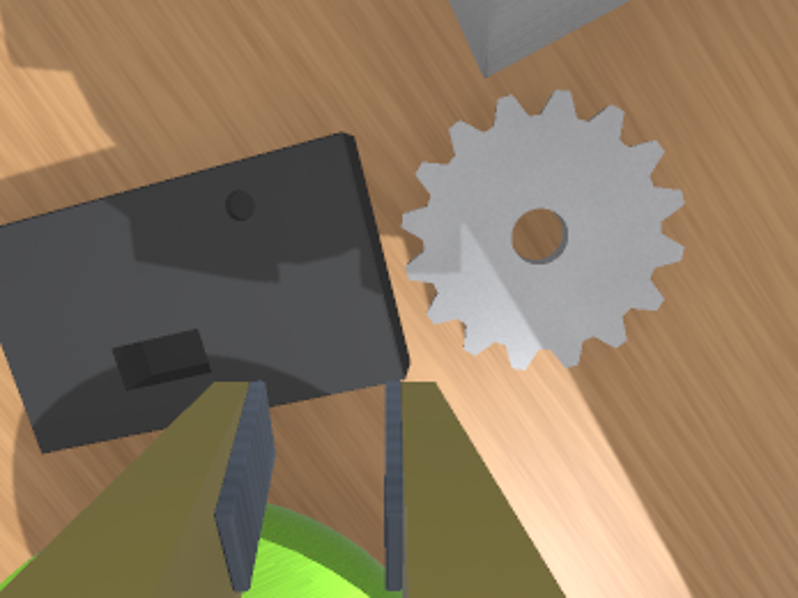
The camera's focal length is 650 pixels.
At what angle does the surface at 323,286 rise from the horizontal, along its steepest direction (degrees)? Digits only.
0
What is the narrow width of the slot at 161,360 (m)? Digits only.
0.01
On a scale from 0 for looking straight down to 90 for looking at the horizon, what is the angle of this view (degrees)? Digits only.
12
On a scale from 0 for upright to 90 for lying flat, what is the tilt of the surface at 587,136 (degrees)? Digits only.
90
